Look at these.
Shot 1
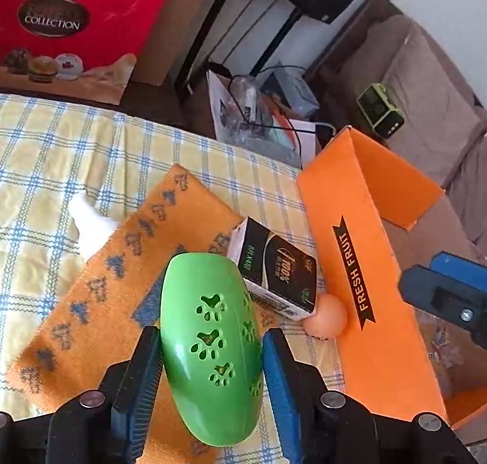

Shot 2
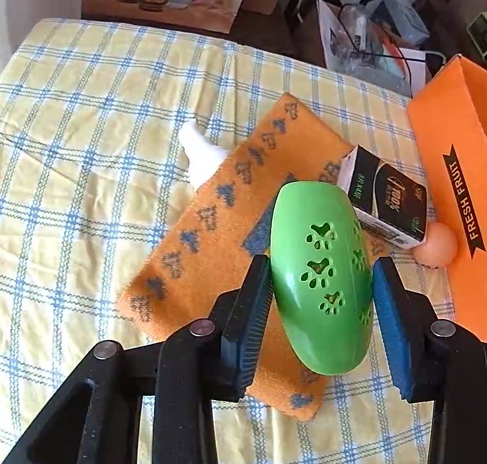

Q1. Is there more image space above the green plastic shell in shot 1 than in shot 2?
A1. yes

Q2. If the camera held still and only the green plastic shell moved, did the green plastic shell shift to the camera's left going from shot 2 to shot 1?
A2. yes

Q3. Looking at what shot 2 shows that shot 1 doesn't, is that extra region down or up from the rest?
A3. down

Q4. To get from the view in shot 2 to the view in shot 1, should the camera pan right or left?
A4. right

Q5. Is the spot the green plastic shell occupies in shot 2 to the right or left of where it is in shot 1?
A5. right

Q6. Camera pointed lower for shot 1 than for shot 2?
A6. no

